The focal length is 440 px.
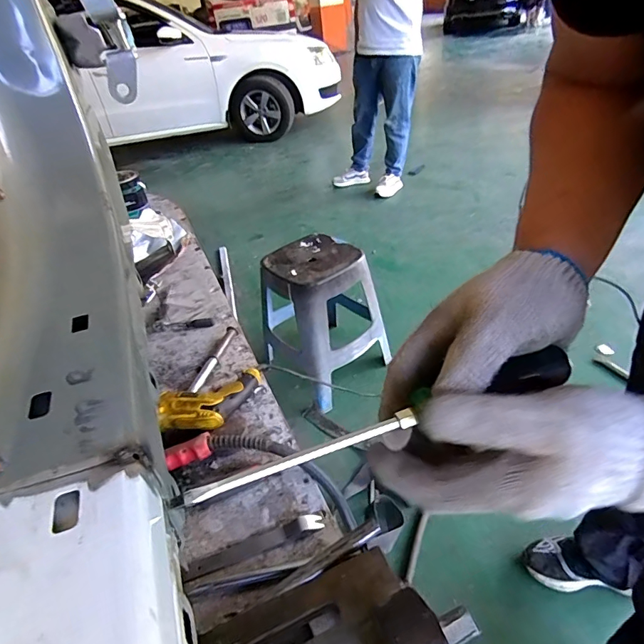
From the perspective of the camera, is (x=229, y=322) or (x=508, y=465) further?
(x=229, y=322)

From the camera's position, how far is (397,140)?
2.709 m

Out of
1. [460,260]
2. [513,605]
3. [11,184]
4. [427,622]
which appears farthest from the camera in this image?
[460,260]

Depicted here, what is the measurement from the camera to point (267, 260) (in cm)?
138.1

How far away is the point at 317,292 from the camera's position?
1.285m

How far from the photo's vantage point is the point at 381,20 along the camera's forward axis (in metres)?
2.302

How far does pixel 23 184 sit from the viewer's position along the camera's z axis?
35.6 centimetres

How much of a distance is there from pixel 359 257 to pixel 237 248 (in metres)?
1.296

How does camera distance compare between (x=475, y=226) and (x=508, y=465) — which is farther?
(x=475, y=226)

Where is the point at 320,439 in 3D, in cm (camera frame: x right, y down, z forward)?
(-0.3, 38.3, 141.7)

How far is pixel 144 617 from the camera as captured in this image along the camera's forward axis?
15.2 centimetres

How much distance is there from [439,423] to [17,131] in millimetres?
391

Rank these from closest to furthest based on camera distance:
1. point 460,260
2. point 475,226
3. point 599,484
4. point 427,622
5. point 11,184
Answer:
point 599,484 < point 427,622 < point 11,184 < point 460,260 < point 475,226

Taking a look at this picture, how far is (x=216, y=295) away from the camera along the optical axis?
117.8cm

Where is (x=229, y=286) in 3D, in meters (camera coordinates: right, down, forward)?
(-0.469, -0.181, 2.200)

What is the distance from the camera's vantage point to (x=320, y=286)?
1.284 meters

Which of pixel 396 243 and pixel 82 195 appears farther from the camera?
pixel 396 243

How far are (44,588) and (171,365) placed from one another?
2.737 ft

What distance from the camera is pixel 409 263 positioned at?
2.154 m

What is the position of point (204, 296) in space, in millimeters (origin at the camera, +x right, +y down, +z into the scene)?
(-317, -68, 1173)

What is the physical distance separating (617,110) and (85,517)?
1.501 feet

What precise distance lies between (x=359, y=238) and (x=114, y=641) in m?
2.382

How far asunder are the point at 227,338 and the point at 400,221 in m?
1.786
